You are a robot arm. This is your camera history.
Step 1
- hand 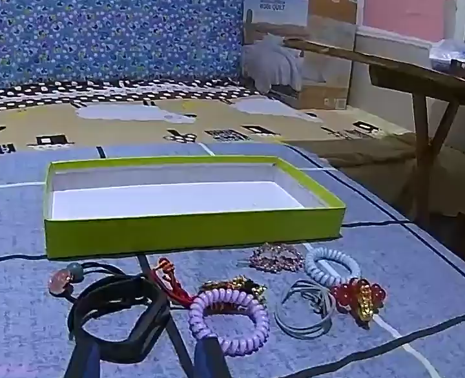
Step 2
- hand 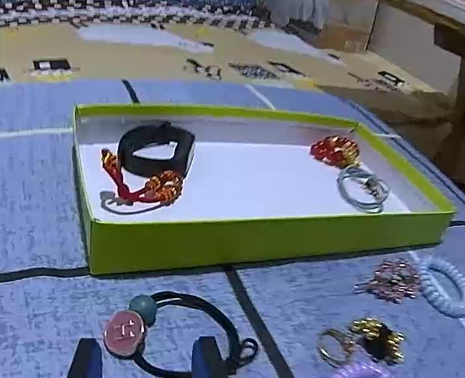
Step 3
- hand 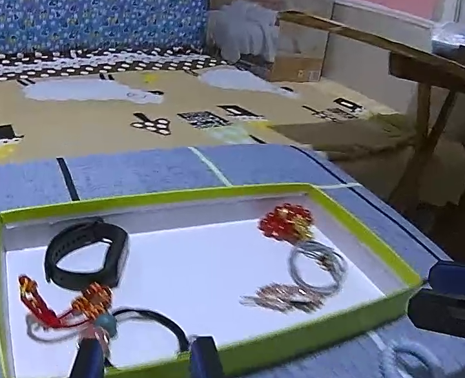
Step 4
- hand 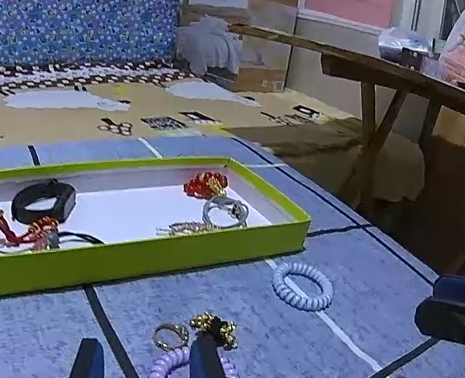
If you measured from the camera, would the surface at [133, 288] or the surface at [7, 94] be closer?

the surface at [133, 288]

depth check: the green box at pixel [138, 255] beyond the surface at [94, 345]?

yes

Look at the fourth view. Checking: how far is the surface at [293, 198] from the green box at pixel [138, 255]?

about 9.9 in

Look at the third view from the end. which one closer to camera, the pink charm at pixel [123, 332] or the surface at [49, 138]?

the pink charm at pixel [123, 332]

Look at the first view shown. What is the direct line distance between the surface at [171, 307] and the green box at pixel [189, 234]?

about 3.3 in

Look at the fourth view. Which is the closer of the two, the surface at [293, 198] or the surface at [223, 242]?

the surface at [223, 242]

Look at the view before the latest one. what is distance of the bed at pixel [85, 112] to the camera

about 31.1 in

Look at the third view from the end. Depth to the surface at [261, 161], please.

about 13.3 in

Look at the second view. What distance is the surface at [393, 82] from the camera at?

about 45.6 in

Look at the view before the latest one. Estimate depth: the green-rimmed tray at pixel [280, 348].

about 8.3 in

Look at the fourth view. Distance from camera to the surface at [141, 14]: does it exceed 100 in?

no

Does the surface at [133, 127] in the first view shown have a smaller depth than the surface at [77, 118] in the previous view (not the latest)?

no

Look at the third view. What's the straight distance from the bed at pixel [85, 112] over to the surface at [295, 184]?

about 22.6 in

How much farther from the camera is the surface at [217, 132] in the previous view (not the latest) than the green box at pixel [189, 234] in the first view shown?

17.7 in

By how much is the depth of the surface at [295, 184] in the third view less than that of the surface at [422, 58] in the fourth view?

19.9 in

